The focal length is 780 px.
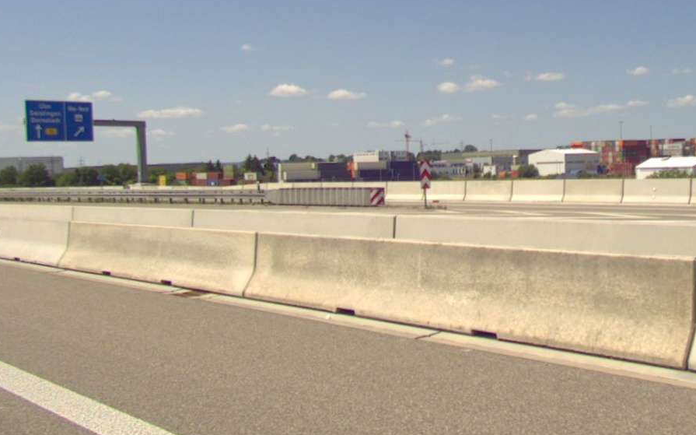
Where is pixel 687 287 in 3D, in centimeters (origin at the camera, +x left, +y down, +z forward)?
(-258, 53, 563)

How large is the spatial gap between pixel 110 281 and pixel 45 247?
3.32 meters

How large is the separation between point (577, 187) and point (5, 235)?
26.9 meters

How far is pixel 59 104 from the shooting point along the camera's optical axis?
81.3 metres

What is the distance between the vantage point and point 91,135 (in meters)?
83.2

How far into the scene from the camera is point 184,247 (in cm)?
1162

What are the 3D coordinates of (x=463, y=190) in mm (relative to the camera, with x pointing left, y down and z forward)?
(-6577, -1492, 43539)

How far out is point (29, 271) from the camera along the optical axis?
14.7 meters

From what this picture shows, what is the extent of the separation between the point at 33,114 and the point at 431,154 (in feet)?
187

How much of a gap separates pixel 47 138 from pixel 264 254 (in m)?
76.4

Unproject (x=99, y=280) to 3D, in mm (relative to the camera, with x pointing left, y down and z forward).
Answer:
(3844, 944, 13041)

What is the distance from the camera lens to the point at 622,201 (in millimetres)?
34795

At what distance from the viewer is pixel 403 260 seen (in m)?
8.11

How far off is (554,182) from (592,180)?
193cm

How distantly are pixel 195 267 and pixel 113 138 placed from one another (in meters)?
76.2

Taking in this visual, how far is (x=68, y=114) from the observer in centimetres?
8184

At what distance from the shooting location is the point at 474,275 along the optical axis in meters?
7.30

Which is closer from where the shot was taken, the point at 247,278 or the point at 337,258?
the point at 337,258

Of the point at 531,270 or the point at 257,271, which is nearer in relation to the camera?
the point at 531,270

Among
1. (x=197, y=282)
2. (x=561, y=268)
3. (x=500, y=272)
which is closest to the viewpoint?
(x=561, y=268)

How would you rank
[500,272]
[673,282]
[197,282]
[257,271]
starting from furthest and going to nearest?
[197,282] > [257,271] > [500,272] > [673,282]

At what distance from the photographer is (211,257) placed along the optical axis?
36.0ft
